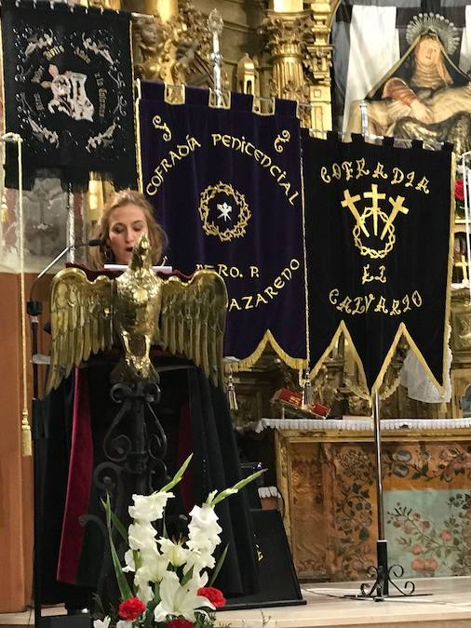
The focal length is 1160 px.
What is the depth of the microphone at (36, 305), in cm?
398.2
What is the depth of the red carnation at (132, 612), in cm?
206.8
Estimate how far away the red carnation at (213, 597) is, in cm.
220.3
